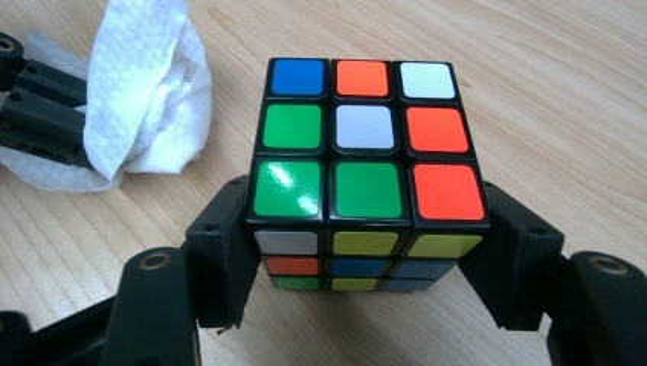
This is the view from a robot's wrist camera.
Relative to the point at (92, 156), the point at (246, 160) is further back by 35 mm.
Between the point at (214, 176) and the point at (386, 325), the one lying at greater depth is the point at (214, 176).
The camera is separated from the point at (598, 168) by 153 mm.
